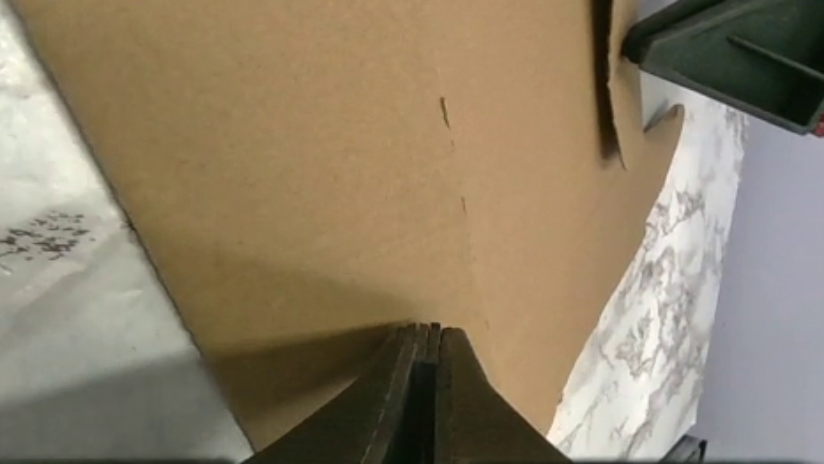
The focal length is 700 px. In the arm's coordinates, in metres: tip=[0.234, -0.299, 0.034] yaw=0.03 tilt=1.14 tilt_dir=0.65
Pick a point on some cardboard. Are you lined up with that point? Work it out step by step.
Cardboard: at (326, 41)
Going straight down, the gripper lands at: (355, 324)
Offset right in the image ≈ -0.006 m
Offset up in the image ≈ 0.062 m
Image right, in the arm's axes = (cos(yaw), sin(yaw)) = (cos(0.03), sin(0.03)) = (1.000, 0.030)
Image up, in the arm's axes = (-sin(yaw), cos(yaw)) = (-0.030, 1.000)
Move = offset right × image right + offset up × image up = -0.006 × (1.000, 0.030) + 0.062 × (-0.030, 1.000) = (-0.008, 0.062) m
Target = tip + move = (0.234, -0.299) + (-0.008, 0.062) = (0.226, -0.237) m
Distance to move = √((-0.008)² + 0.062²) = 0.063 m
Lined up (within 0.02 m)? 0.063 ≥ 0.02, so no
